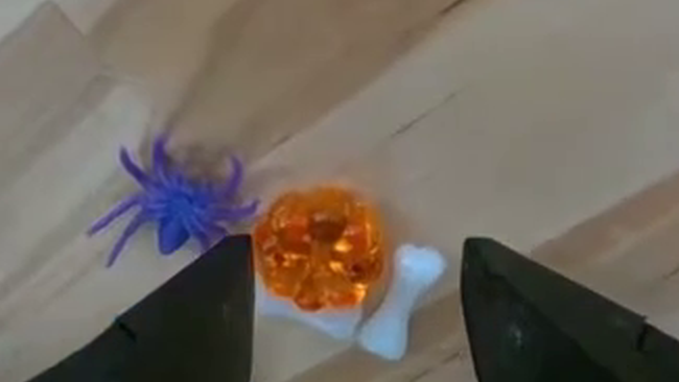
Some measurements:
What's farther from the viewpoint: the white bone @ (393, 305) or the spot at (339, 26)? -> white bone @ (393, 305)
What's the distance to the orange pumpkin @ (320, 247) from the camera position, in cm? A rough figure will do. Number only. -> 12
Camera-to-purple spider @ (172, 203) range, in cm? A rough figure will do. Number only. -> 13
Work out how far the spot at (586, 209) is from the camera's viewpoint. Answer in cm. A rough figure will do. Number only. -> 13
